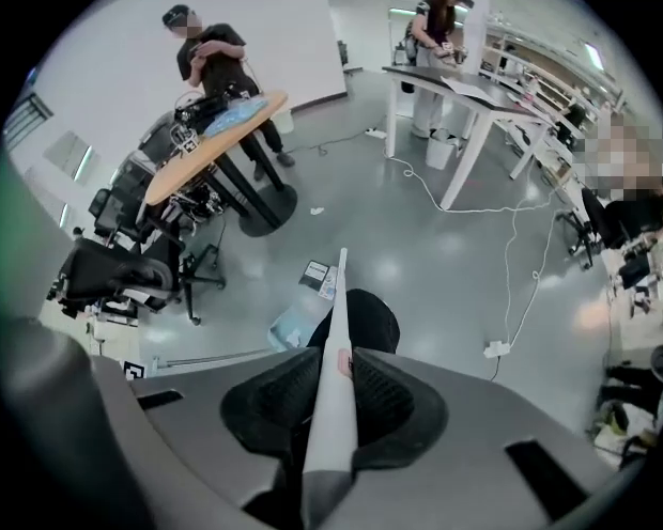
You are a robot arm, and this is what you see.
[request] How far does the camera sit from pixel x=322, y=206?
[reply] ~125.2 cm
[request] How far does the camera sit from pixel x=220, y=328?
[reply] ~105.4 cm
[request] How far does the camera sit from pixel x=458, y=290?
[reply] ~84.1 cm
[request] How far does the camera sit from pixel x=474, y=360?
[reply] ~67.8 cm
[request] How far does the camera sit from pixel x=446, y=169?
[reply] ~117.6 cm
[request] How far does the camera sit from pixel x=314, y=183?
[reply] ~137.2 cm
